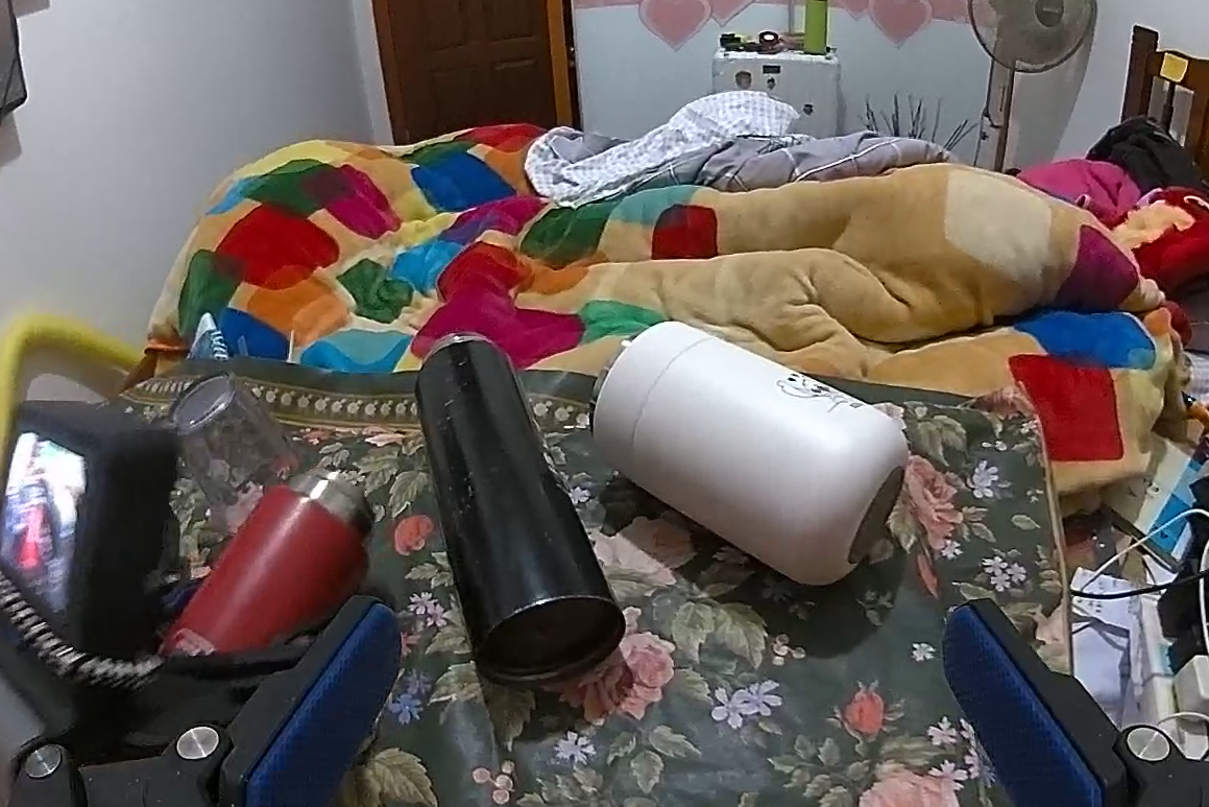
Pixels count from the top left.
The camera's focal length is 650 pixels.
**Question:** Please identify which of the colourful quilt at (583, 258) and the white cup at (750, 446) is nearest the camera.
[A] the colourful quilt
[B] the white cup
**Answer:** B

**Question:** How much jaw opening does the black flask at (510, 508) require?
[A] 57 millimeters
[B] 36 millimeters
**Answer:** A

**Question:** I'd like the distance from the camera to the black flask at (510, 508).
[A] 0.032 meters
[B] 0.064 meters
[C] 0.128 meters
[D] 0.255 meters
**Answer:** D

